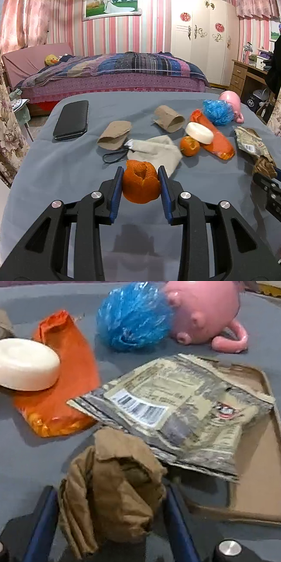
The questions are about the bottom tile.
The crumpled brown paper wad at (113, 491) is roughly 0.038 m across.
